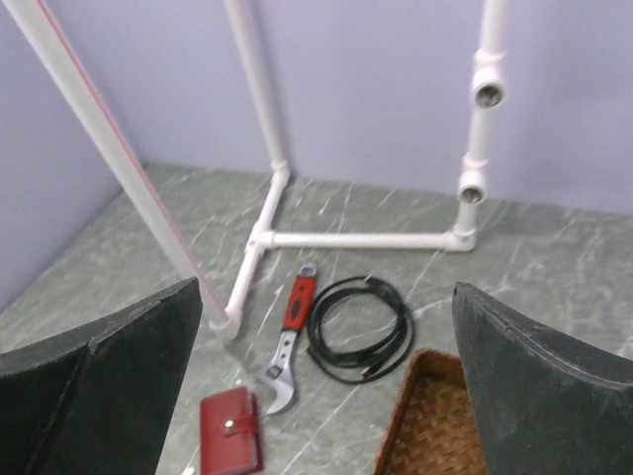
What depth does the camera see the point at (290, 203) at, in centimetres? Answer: 87.2 cm.
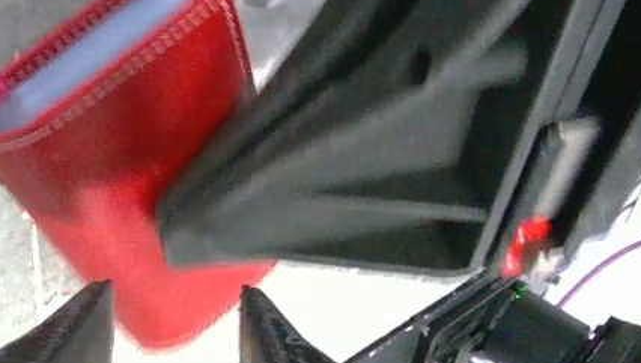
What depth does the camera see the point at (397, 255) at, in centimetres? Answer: 17.8 cm.
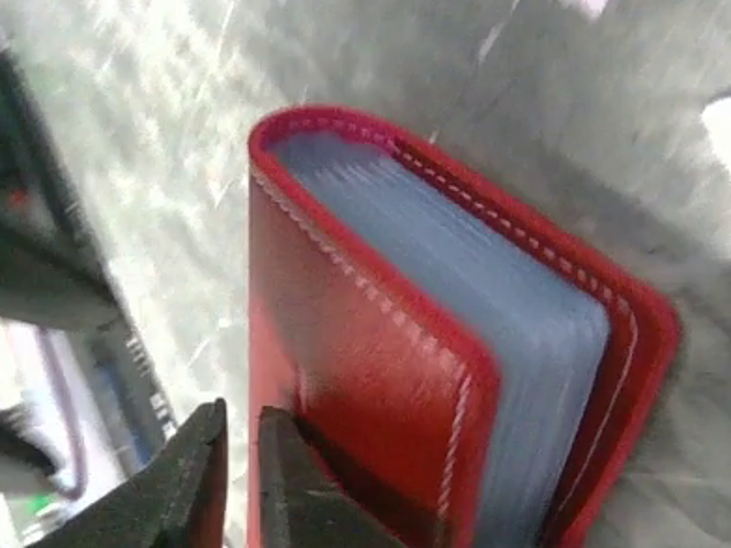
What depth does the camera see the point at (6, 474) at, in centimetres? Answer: 12.0 cm.
